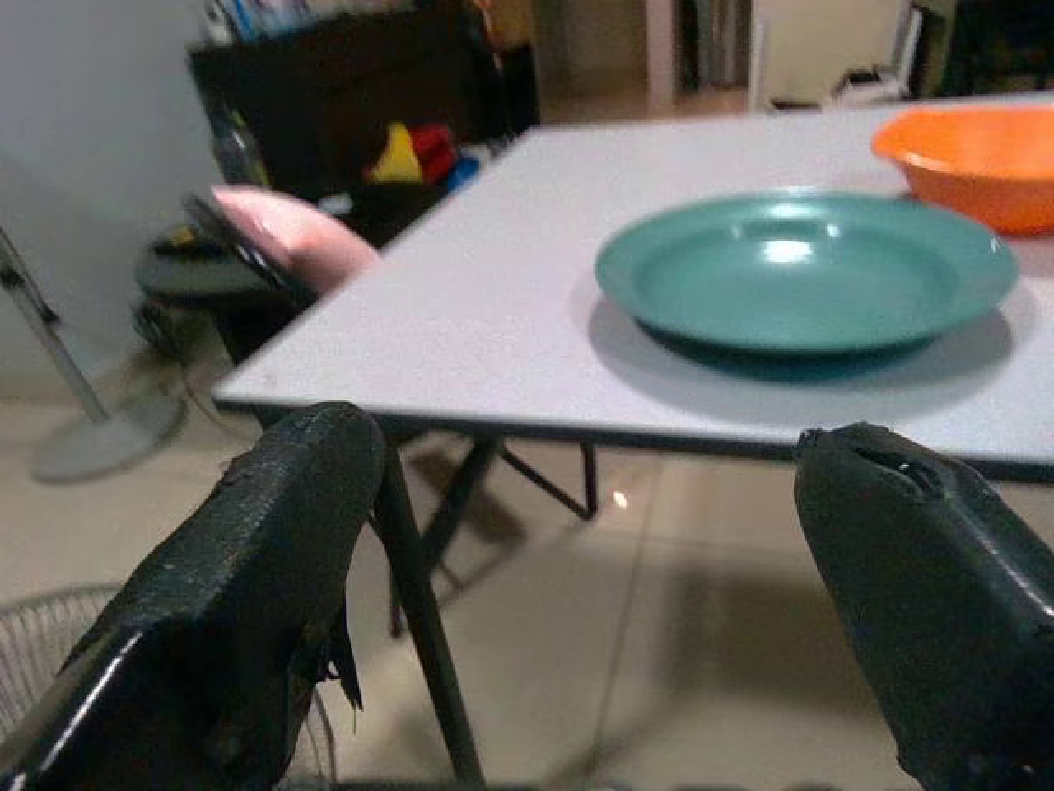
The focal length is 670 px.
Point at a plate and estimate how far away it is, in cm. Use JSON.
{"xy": [806, 269], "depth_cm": 45.1}
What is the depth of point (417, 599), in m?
0.63
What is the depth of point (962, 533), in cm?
6.7
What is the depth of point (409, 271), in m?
0.59
